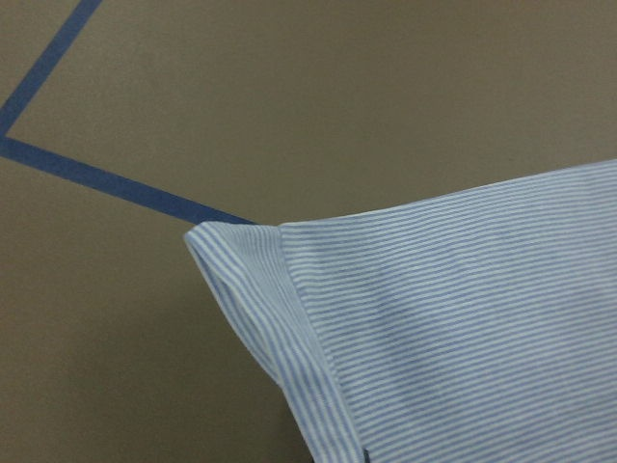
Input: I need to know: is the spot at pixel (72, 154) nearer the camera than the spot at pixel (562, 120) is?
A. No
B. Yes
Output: B
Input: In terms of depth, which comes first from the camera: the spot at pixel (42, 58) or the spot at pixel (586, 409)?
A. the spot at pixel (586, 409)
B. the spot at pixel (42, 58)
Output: A
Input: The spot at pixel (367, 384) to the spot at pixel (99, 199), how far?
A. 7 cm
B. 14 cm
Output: B
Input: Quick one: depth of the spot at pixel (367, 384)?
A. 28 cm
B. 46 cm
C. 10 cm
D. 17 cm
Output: D
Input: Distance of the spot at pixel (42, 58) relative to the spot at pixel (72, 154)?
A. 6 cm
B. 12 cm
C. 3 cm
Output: A
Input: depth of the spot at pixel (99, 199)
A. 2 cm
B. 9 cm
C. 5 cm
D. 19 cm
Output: D
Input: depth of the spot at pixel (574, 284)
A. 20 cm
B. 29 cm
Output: A
